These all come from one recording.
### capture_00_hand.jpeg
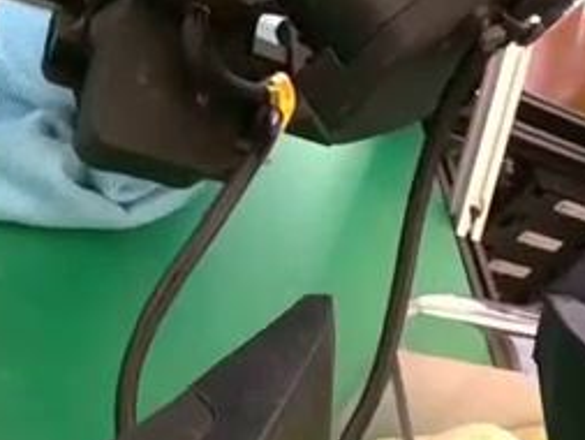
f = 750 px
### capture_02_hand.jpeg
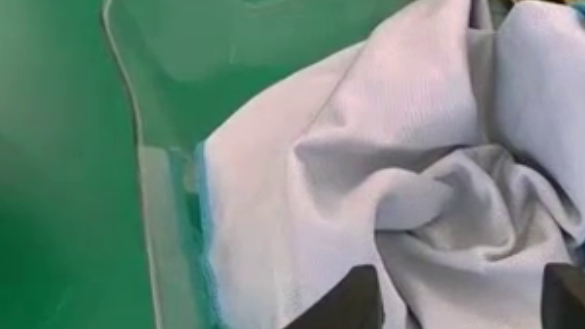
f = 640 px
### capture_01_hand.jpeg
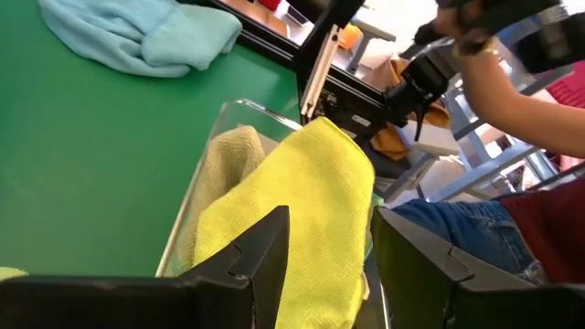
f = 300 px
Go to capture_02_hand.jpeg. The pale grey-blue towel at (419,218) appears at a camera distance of 0.229 m.
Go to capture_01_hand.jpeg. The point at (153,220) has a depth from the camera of 0.256 m.
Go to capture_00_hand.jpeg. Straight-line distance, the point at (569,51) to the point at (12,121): 0.939 m.
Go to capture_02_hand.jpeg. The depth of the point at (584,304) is 0.081 m.
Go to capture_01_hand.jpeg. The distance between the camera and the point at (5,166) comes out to 0.219 m.
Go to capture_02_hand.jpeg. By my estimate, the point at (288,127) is 0.291 m from the camera.
